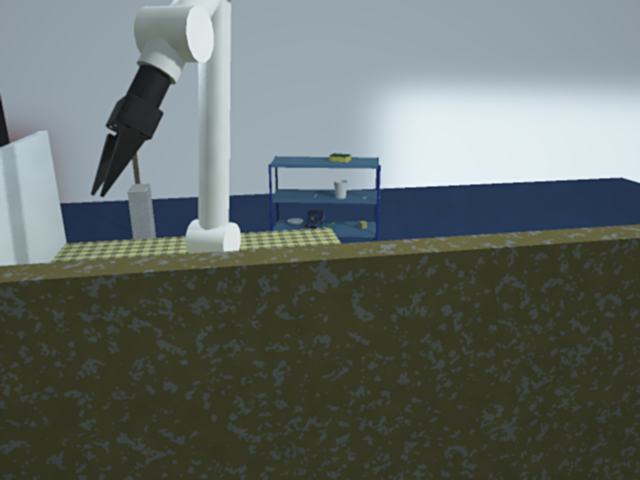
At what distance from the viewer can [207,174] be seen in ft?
3.691

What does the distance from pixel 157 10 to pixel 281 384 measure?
0.736m

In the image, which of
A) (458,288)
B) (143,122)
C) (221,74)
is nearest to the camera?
(458,288)

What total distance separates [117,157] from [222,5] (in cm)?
48.4

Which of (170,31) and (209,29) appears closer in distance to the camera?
(170,31)

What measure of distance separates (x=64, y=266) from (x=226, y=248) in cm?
91.7

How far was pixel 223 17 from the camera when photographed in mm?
1072

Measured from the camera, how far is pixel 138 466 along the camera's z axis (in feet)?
0.852

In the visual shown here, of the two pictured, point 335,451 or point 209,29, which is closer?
point 335,451

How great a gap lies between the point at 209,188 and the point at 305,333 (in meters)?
0.920

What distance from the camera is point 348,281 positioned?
0.248 meters

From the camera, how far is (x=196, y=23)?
816 millimetres

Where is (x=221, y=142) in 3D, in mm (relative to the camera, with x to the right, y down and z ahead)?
(-210, -208, 1119)

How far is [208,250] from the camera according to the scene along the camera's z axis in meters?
1.149

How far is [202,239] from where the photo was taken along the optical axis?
1145 mm

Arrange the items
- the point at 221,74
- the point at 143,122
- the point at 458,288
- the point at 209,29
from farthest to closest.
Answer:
the point at 221,74, the point at 209,29, the point at 143,122, the point at 458,288

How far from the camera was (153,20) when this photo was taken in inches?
31.73

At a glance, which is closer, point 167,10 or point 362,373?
point 362,373

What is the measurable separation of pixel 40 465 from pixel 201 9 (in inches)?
29.33

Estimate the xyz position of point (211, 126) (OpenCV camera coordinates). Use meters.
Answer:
(-0.228, -0.239, 1.105)

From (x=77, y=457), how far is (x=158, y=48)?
2.278 ft

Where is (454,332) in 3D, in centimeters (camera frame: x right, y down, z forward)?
(6.9, 4.7, 26.9)

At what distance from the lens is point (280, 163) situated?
2.459m
